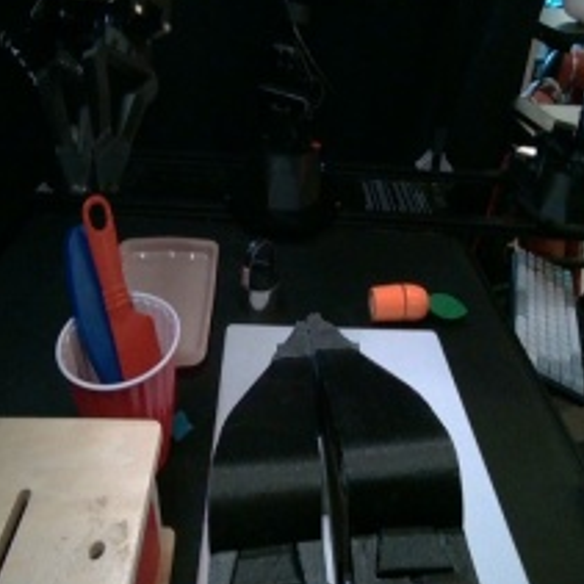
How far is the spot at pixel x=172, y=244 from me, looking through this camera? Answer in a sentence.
The distance from the camera to the spot at pixel x=172, y=244 is 25.7 inches.
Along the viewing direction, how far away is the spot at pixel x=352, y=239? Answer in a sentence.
Relative to the camera, the spot at pixel x=352, y=239 sits at a depth of 27.6 inches.
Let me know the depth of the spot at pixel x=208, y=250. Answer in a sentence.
The spot at pixel x=208, y=250 lies at roughly 25.6 inches from the camera.
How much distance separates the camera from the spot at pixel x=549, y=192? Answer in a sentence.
The z-distance from the camera to the spot at pixel x=549, y=192 is 28.1 inches.
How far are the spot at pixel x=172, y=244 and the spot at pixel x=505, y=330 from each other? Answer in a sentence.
The estimated distance from the spot at pixel x=505, y=330 to the spot at pixel x=172, y=244 is 19.1 inches.
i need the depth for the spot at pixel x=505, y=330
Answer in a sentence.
The camera is separated from the spot at pixel x=505, y=330 by 22.2 inches.
